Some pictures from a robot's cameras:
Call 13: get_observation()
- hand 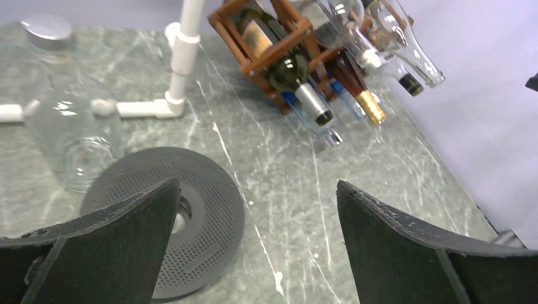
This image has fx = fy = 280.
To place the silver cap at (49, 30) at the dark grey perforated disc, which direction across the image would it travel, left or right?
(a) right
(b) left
a
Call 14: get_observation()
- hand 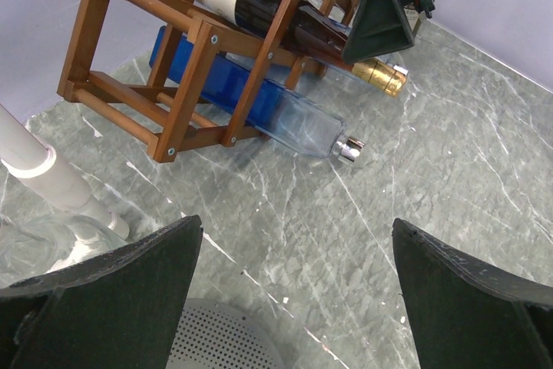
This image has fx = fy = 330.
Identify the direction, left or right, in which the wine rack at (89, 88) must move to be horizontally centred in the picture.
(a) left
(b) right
b
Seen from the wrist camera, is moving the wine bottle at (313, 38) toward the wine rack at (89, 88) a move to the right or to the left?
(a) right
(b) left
b
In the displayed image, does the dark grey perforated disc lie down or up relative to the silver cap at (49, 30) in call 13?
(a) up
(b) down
b
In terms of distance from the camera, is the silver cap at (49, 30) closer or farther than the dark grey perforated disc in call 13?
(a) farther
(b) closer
b
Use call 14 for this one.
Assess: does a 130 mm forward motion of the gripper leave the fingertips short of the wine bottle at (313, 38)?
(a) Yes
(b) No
a
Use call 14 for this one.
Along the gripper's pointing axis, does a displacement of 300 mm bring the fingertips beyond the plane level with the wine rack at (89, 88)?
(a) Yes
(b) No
a
